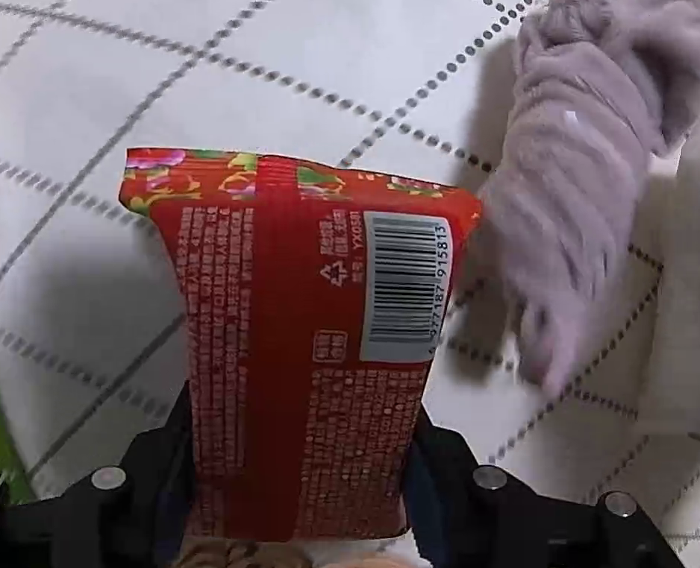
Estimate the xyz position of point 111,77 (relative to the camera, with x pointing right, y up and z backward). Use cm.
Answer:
(-7.2, 6.4, -11.6)

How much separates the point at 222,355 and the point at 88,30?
0.378 ft

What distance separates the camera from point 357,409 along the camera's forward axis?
0.293ft

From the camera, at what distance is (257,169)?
0.083 m

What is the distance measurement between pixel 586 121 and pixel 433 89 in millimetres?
48

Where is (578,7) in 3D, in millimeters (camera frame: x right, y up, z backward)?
(67, 76, -101)

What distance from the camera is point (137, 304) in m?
0.128

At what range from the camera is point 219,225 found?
0.250 feet

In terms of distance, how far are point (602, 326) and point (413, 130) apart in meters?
0.095

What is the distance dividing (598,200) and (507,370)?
0.214 feet

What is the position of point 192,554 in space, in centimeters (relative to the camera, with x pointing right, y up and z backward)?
(-5.6, -10.2, -14.3)

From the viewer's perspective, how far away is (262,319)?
3.19 inches

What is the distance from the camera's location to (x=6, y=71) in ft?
0.362

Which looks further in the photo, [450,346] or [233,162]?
[450,346]

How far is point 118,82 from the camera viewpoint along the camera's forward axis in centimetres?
11.7

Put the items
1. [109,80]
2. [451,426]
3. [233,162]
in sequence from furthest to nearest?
[451,426], [109,80], [233,162]

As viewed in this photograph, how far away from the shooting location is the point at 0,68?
11.0 centimetres

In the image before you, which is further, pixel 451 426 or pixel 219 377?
pixel 451 426

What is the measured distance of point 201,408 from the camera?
8.4cm

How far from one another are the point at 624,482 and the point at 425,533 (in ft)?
0.446

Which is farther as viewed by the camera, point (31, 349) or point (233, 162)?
point (31, 349)

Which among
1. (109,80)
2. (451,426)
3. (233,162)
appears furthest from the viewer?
(451,426)

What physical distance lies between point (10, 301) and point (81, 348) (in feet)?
0.103
